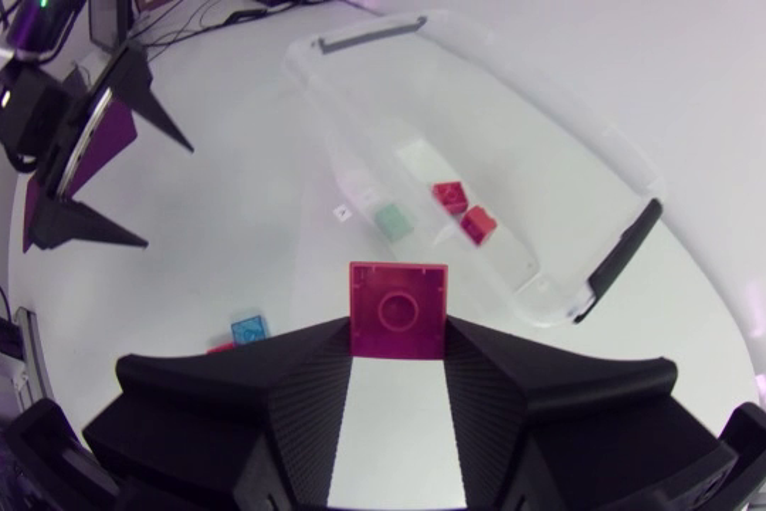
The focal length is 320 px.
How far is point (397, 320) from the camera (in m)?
0.10
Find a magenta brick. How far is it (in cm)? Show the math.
Position in the image: (397, 315)
Opposite edges: (351, 309), (446, 312)
Apparent size = √((446 - 351)² + (312 - 309)²) = 95 px
Real size ≈ 3.0 cm
Depth = focal length · real size / apparent size = 320 · 3.0 / 95 = 10.1 cm
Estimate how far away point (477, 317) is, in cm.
30.3
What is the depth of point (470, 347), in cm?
7.3
